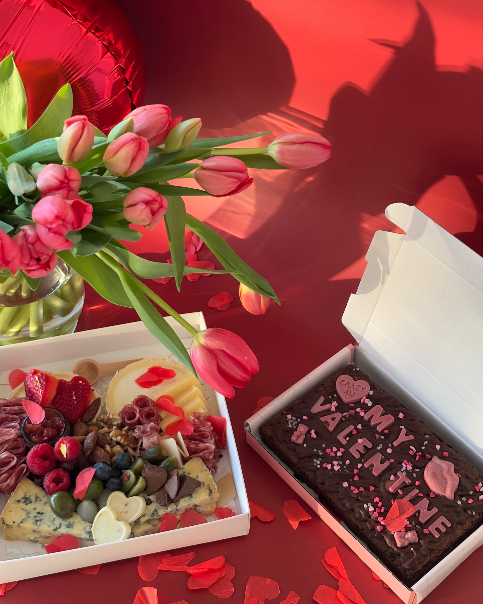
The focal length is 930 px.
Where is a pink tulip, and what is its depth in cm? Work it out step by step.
Location: (223, 360)
Edge pixels: (197, 333), (245, 383)
Size in the image = sqrt((245 - 197)^2 + (383 - 333)^2) = 69 px
Physical size ≈ 5.2 cm
Depth = focal length * physical size / size in the image = 930 * 5.2 / 69 = 70.1 cm
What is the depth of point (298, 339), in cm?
100.4
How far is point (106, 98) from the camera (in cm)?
94.5
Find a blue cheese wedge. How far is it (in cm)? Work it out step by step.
Location: (185, 504)
Edge pixels: (133, 534), (212, 478)
Size in the image = sqrt((212 - 133)^2 + (534 - 478)^2) = 97 px
Physical size ≈ 8.8 cm
Depth = focal length * physical size / size in the image = 930 * 8.8 / 97 = 84.4 cm
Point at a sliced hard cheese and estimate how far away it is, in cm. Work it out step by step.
Location: (166, 386)
Edge pixels: (108, 390), (194, 377)
Size in the image = sqrt((194 - 108)^2 + (390 - 377)^2) = 87 px
Physical size ≈ 8.6 cm
Depth = focal length * physical size / size in the image = 930 * 8.6 / 87 = 91.9 cm
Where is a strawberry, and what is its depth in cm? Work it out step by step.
Location: (72, 397)
Edge pixels: (66, 417), (80, 376)
Size in the image = sqrt((80 - 66)^2 + (417 - 376)^2) = 43 px
Physical size ≈ 4.2 cm
Depth = focal length * physical size / size in the image = 930 * 4.2 / 43 = 90.8 cm
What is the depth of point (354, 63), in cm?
92.2
